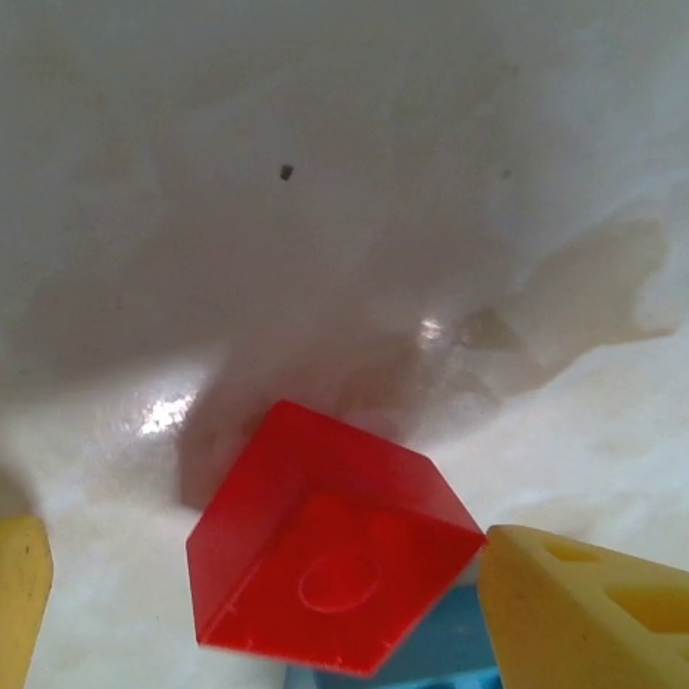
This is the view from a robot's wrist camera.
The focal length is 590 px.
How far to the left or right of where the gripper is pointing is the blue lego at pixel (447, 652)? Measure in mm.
Right: 35 mm.

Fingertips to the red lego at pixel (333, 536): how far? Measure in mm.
Approximately 19 mm.

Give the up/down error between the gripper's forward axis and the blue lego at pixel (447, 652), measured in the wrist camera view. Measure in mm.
Down: 31 mm.

